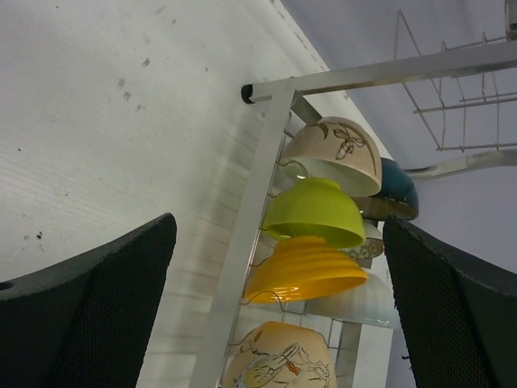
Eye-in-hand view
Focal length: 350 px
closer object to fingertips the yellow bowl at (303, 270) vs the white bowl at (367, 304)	yellow bowl
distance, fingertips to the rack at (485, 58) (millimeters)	239
